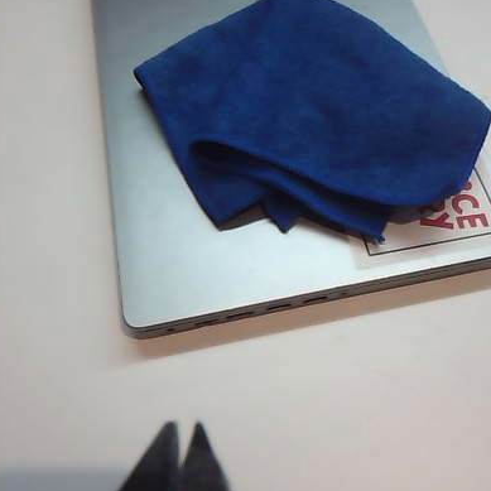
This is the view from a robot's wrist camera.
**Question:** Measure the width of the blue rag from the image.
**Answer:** 16.2 cm.

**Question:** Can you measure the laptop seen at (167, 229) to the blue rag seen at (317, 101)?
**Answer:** 11.5 cm.

